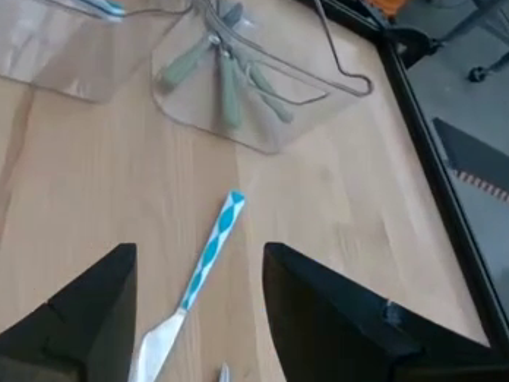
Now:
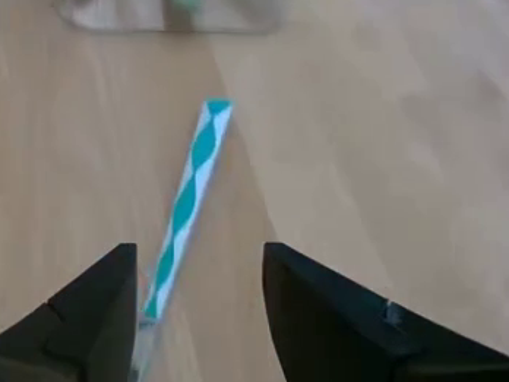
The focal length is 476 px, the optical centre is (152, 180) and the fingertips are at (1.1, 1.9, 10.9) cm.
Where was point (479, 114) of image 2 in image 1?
[373, 248]
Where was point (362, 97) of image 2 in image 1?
[314, 217]
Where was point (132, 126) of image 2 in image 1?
[186, 192]
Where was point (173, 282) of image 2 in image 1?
[198, 292]
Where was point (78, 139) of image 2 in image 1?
[155, 191]
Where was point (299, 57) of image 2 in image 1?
[285, 179]
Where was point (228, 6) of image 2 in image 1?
[252, 130]
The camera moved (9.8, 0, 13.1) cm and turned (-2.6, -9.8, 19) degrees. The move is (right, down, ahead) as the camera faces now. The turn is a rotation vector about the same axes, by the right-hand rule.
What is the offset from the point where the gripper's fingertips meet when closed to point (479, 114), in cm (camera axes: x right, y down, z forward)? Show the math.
Match in image 1: (373, 248)
Lens distortion: small
With the camera's turn undone = (373, 248) rotated by (2.6, 9.8, -19) degrees = (488, 135)
Disparity in y = 135 - 114 = 21 px
Pixels from centre = 135 - 180 = -45 px
Depth = (focal length × move down - pixels from centre × move ahead) / disparity = (476 × 0 - (-45) × 13.1) / 21 = (0 - (-589.5)) / 21 = 589.5 / 21 = 28.1 cm
Right of the camera ≈ 19.5 cm
Down from the camera ≈ -3.9 cm
From the fingertips = (right, down, depth) - fingertips = (19.5, -3.9, 28.1) - (1.1, 1.9, 10.9) = (18.4, -5.8, 17.2) cm
If I closed now, would that point be between the fingertips? no
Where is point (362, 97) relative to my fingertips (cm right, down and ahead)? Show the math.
Match in image 1: (314, 217)
Lens distortion: small
With the camera's turn undone = (314, 217) rotated by (2.6, 9.8, -19) degrees = (410, 125)
Disparity in x = 410 - 362 = 48 px
Pixels from centre = 410 - 152 = 258 px
Depth = (focal length × move right - pixels from centre × move ahead) / disparity = (476 × 9.8 - 258 × 13.1) / 48 = (4664.8 - 3379.8) / 48 = 1285 / 48 = 26.8 cm
Right of the camera = (x - centre x) × depth / focal length = (362 - 152) × 26.8 / 476 = 11.8 cm
Down from the camera = (y - centre y) × depth / focal length = (97 - 180) × 26.8 / 476 = -4.7 cm
From the fingertips = (right, down, depth) - fingertips = (11.8, -4.7, 26.8) - (1.1, 1.9, 10.9) = (10.7, -6.6, 15.9) cm
If I closed now, would that point be between the fingertips? no
